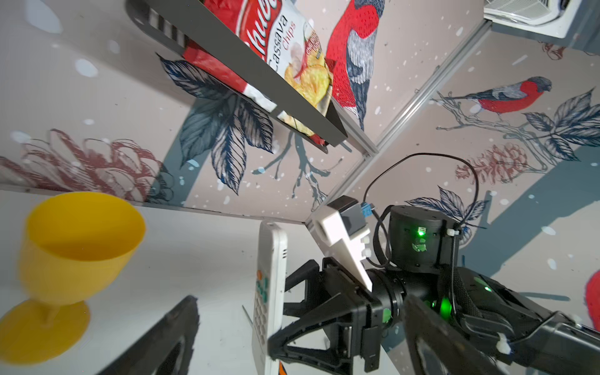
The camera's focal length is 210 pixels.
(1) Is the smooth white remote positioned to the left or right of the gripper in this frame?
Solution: Horizontally, the smooth white remote is offset from the gripper to the left.
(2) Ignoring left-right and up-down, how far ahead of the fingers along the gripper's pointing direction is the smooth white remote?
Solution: Counting only the direction the gripper points, the smooth white remote is ahead of the jaw tips by 74 millimeters.
